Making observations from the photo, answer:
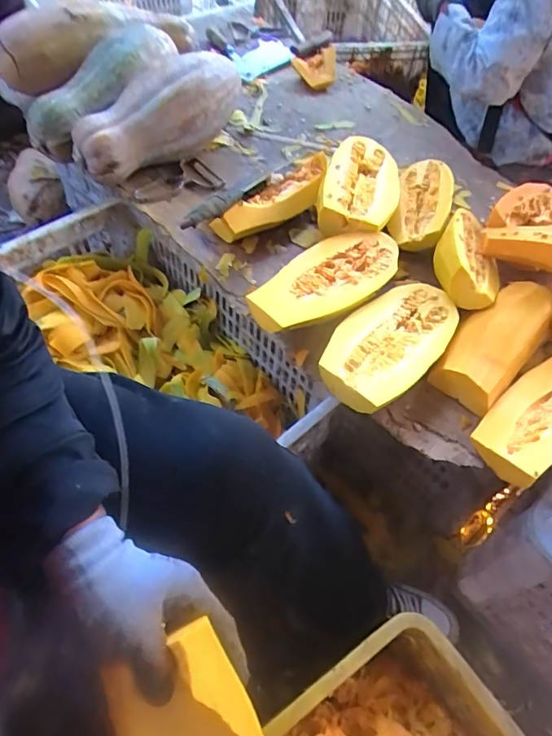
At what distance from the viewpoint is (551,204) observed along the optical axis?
0.77m

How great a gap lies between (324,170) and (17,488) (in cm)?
64.7

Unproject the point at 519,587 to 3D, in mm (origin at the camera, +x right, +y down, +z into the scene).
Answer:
(309, 279, 625)

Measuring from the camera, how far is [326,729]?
478 millimetres

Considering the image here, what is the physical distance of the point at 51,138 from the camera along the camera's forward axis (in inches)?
30.34

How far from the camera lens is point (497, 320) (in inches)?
24.67

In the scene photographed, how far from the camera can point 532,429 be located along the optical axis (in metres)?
0.56

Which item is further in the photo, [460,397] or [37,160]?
[37,160]

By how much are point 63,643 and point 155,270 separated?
0.58 meters

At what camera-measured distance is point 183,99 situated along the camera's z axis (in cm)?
74.8

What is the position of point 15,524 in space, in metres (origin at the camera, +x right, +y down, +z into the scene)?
(-0.177, 0.107, 0.336)

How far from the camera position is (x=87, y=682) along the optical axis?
66.6cm

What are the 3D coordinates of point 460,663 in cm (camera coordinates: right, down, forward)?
(18.2, 29.1, 48.5)

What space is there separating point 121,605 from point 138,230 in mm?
636

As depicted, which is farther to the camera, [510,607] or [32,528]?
[510,607]

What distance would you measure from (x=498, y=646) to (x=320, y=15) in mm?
1518

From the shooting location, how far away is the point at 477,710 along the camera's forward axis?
1.570 ft

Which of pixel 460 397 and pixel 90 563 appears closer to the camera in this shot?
pixel 90 563

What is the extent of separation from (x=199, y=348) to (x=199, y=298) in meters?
0.08

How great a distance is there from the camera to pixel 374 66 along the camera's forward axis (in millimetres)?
1100

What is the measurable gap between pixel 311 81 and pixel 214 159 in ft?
1.11

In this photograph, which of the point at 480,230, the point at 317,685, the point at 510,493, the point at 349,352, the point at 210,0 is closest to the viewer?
the point at 317,685

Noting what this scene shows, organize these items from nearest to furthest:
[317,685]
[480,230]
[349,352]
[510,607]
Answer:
[317,685] → [349,352] → [510,607] → [480,230]
